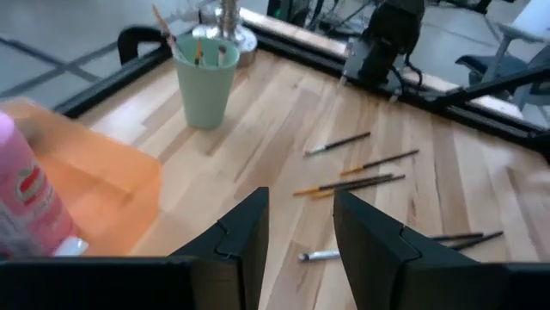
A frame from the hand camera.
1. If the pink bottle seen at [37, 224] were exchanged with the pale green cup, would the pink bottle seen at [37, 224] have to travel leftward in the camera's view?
no
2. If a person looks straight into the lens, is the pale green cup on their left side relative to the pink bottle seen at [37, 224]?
yes
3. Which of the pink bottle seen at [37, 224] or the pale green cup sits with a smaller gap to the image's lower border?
the pink bottle
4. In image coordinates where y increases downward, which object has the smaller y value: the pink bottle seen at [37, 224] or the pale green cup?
the pale green cup
